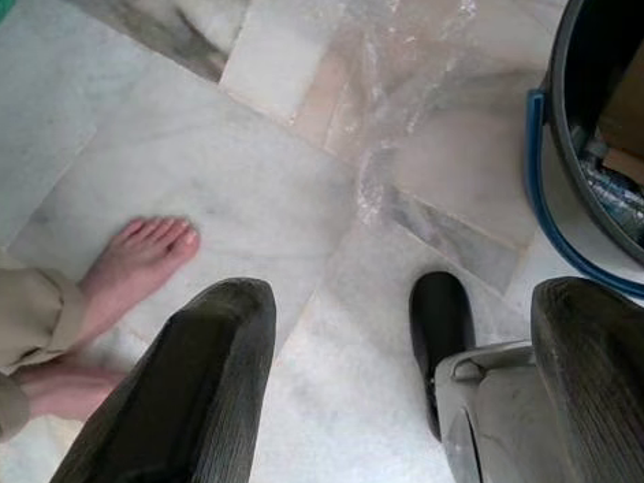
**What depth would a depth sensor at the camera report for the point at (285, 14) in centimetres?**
68.6 centimetres

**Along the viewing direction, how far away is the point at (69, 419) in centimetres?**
72.6 centimetres

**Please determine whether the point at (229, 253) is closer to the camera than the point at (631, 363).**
no

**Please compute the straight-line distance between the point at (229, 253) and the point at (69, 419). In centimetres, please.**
30.4 centimetres

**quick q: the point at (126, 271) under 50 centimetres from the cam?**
no

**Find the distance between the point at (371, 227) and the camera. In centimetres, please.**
65.3 centimetres

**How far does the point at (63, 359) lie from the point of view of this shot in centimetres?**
69.8 centimetres

